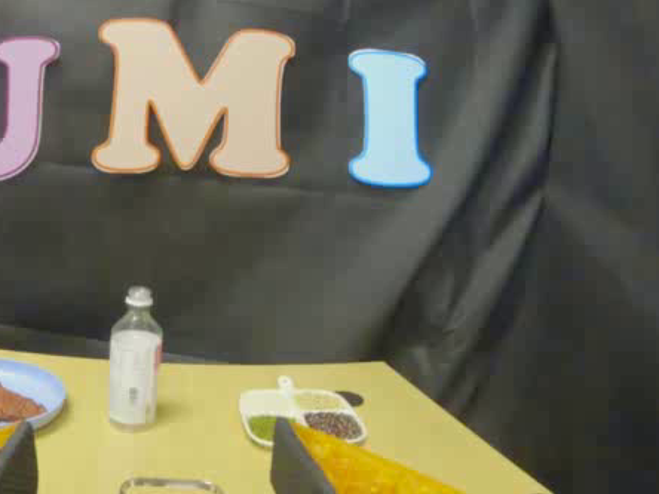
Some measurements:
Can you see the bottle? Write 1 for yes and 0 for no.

1

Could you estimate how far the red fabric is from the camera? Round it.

I can't spot any red fabric.

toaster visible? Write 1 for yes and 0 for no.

0

